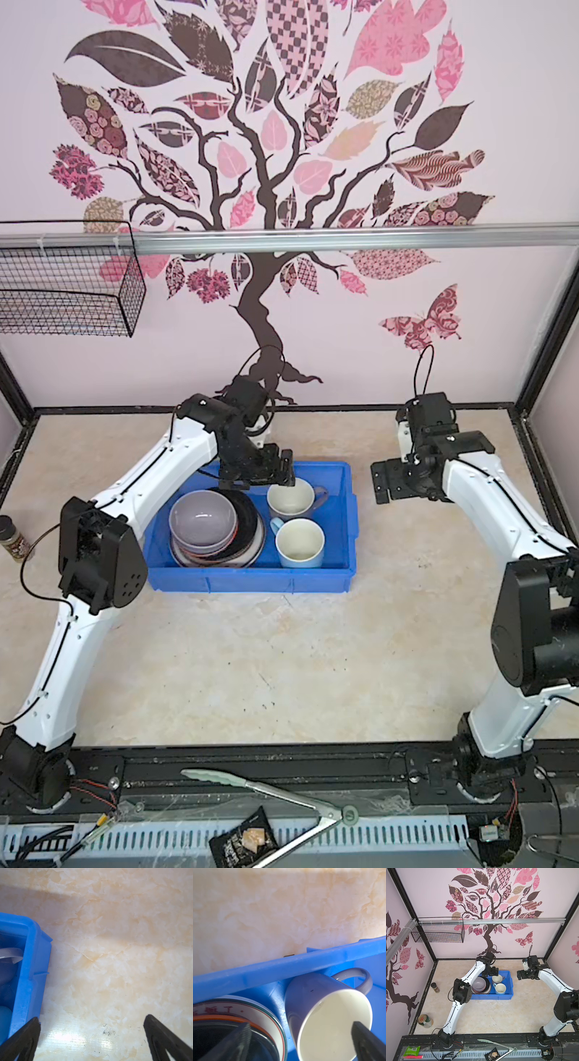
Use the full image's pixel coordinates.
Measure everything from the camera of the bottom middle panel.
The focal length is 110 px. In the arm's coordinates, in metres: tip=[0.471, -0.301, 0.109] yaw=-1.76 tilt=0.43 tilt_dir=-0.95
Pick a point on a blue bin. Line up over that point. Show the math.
Blue bin: pixel (258, 973)
Spot straight below the gripper: (283, 996)
Offset right in the picture ≈ -0.027 m
Offset up in the picture ≈ 0.048 m
Picture right, in the arm's axes = (cos(yaw), sin(yaw)) = (cos(-1.76), sin(-1.76)) = (-0.188, -0.982)
Picture up, in the arm's axes = (-sin(yaw), cos(yaw)) = (0.982, -0.188)
Move = offset right × picture right + offset up × picture up = -0.027 × (-0.188, -0.982) + 0.048 × (0.982, -0.188) = (0.052, 0.017) m
Goal = tip + move = (0.471, -0.301) + (0.052, 0.017) = (0.523, -0.284) m
Length of the move = √(0.052² + 0.017²) = 0.055 m
Lined up already (within 0.02 m)? 0.055 ≥ 0.02, so no
